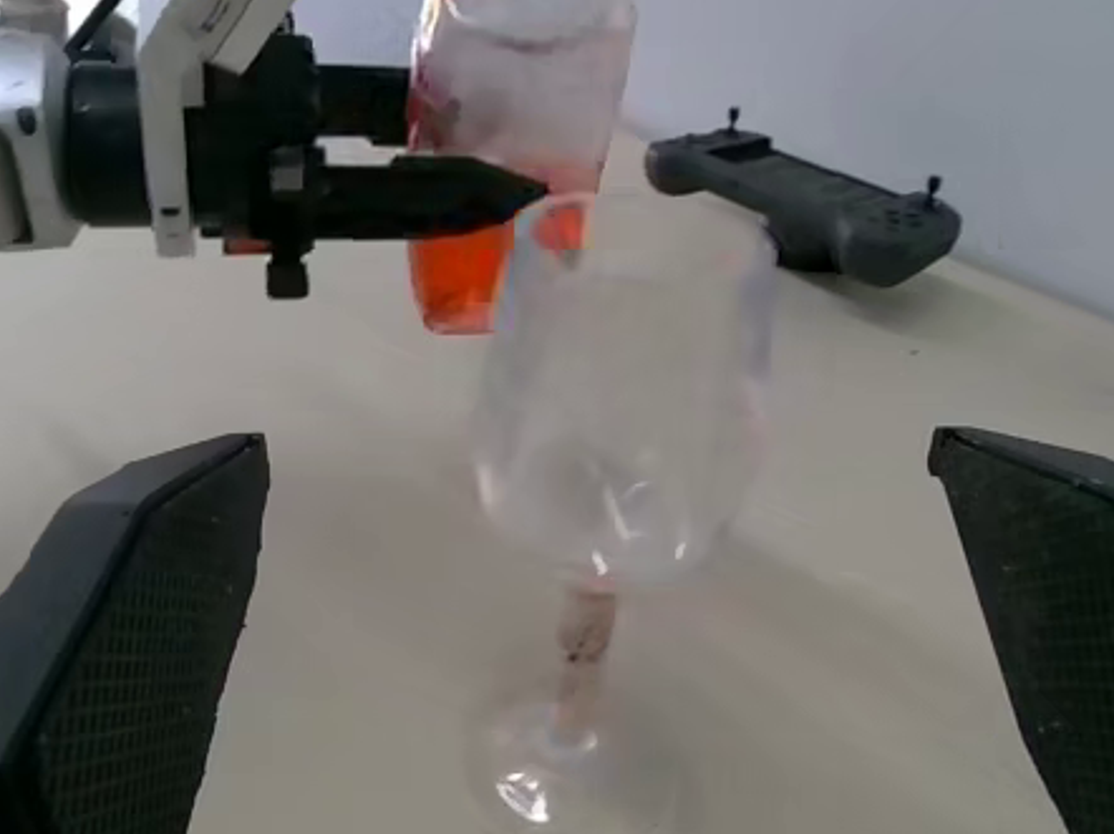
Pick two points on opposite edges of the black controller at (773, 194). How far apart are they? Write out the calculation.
Physical size ~ 21.2 cm
Endpoints: (648, 153), (948, 251)
Apparent size = sqrt((948 - 648)**2 + (251 - 153)**2) = 316 px
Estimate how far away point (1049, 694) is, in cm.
8.2
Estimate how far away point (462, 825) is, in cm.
28.2
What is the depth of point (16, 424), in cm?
43.6
